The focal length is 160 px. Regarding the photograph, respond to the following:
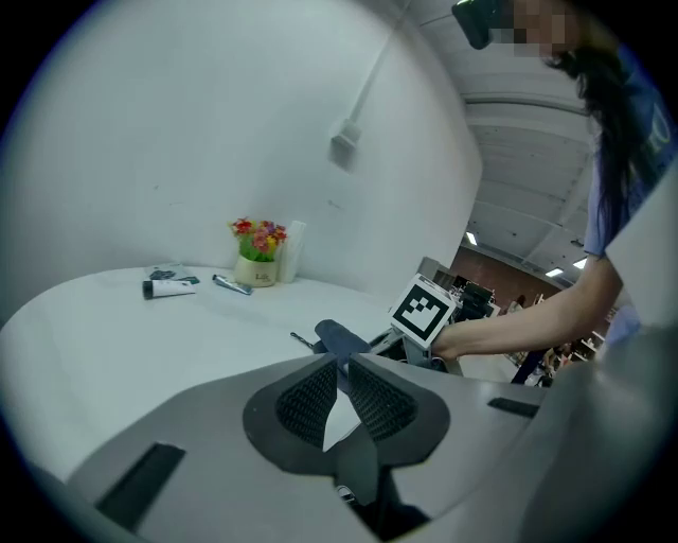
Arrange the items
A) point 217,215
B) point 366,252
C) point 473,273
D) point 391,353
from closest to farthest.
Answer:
point 391,353, point 217,215, point 366,252, point 473,273

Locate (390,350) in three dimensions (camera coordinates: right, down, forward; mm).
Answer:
(68, 106, 205)

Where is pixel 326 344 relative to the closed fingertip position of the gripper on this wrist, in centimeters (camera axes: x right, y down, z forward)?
(-3.4, 7.3, 16.5)

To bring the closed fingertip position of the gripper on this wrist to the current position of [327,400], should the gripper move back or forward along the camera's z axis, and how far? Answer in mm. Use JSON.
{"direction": "back", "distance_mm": 21}

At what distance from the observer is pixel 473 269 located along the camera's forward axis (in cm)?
428.5

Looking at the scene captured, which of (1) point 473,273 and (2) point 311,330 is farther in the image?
(1) point 473,273

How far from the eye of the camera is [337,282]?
779mm

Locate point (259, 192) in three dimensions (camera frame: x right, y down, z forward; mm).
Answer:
(-255, -254, 434)

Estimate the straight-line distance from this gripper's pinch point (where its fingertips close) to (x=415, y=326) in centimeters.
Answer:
10.4

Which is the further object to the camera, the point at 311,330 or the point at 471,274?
the point at 471,274

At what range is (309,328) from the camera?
0.37 m

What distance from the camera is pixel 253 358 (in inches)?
9.05

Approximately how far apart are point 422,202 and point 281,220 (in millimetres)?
891

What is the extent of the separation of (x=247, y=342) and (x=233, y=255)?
330 mm

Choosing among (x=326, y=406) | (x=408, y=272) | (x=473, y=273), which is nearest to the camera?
(x=326, y=406)

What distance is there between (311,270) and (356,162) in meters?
0.49

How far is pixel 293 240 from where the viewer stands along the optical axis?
48.6 centimetres

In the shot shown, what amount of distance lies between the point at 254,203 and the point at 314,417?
1.772 ft

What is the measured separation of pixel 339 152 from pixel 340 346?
2.095ft

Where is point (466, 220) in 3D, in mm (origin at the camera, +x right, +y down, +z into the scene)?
(1537, -664, 1616)

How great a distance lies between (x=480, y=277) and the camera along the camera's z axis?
4.09 meters

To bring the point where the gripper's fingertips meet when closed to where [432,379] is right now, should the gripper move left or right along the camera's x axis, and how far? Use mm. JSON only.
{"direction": "right", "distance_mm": 40}

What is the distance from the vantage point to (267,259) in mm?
450

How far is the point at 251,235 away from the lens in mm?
389

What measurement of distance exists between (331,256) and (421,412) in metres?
0.67

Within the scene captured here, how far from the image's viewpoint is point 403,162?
70.9cm

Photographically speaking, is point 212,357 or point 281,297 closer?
point 212,357
